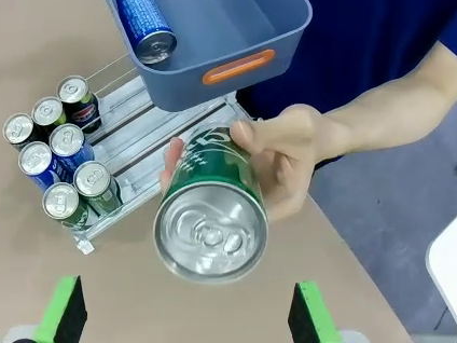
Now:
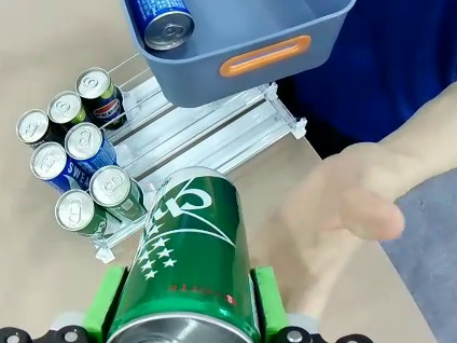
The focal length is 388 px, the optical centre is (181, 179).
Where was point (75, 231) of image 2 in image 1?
[61, 220]
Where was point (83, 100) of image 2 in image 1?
[64, 105]
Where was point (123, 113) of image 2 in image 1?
[98, 117]
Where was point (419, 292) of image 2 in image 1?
[381, 287]
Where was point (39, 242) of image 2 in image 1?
[22, 238]
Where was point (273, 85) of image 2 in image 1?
[233, 91]
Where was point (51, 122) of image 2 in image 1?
[35, 124]
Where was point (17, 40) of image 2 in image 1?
out of view
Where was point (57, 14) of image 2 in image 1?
[33, 28]
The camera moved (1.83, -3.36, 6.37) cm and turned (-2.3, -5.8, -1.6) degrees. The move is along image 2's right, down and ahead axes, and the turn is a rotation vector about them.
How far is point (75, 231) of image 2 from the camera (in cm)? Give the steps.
In image 1: (61, 220)
Lens distortion: too large to triangulate
Estimated depth ≈ 46.1 cm
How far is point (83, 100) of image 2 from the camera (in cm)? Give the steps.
In image 1: (64, 105)
Lens distortion: too large to triangulate
Estimated depth ≈ 53.3 cm
